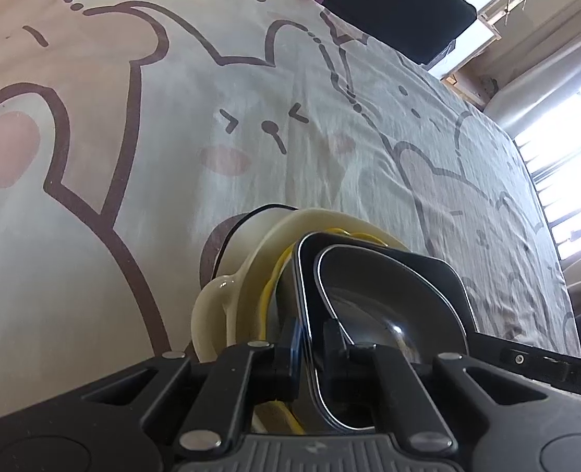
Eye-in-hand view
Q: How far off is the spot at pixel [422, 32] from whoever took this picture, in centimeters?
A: 96.5 centimeters.
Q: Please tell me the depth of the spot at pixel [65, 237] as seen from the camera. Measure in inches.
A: Depth: 8.3 inches.
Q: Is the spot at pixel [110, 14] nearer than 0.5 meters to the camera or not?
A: yes
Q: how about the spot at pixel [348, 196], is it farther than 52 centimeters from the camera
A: no
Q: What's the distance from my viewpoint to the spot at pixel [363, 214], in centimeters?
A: Its depth is about 36.7 centimeters.
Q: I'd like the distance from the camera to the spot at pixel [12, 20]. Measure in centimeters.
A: 23.6 centimeters.
